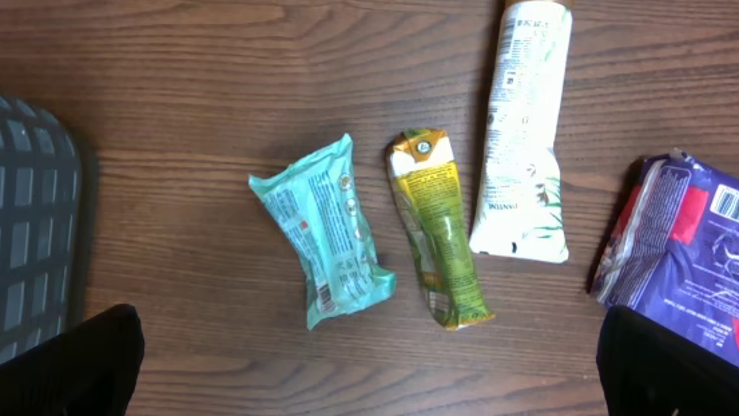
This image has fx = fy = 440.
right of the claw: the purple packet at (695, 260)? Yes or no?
yes
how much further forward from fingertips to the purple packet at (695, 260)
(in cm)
16.0 cm
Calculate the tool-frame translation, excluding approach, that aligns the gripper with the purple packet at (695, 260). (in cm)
22.0 cm to the right / 10.2 cm down
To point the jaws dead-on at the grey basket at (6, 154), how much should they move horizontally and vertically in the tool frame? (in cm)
19.8 cm to the left / 2.2 cm down
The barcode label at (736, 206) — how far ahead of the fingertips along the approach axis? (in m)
0.174 m
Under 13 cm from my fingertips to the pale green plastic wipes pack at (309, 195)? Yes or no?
no
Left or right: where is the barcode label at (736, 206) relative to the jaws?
right
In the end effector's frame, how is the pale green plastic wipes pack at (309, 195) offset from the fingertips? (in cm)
3.9 cm to the left / 8.1 cm down / 20.9 cm forward
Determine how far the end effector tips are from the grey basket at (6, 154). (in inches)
9.8 in
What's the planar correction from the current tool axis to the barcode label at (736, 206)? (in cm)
24.5 cm to the right / 6.9 cm down
